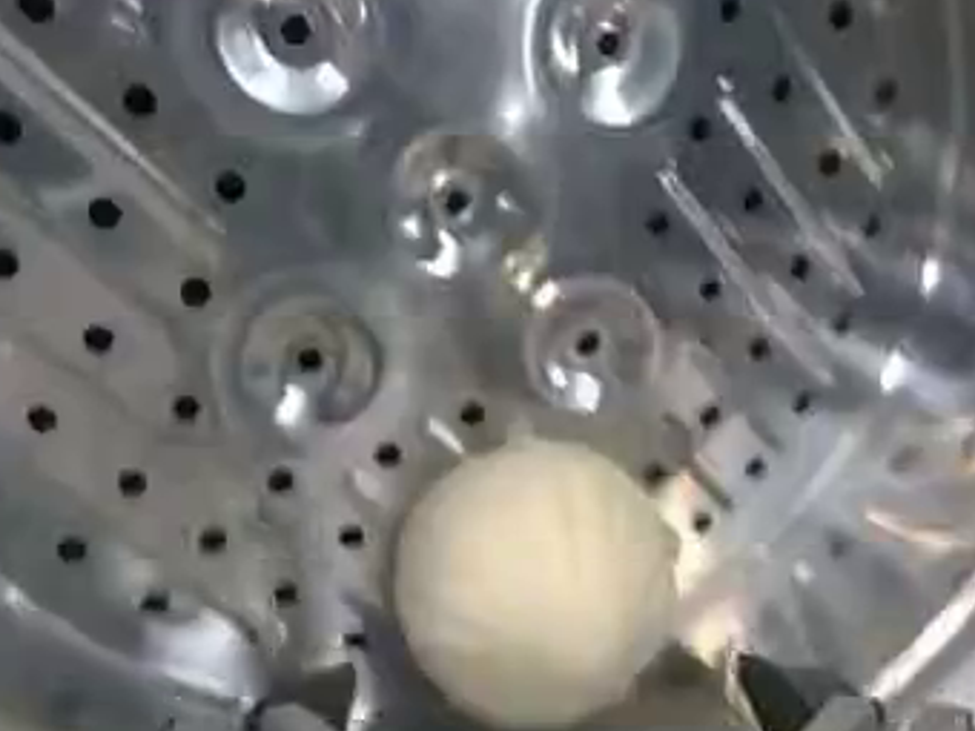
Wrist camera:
Q1. Let me know the depth of the baozi. Give it in cm. Write numbers in words.
A1. twenty-two centimetres

Q2. how wide would u say the baozi is
Give it in cm. Write numbers in words.
A2. seven centimetres

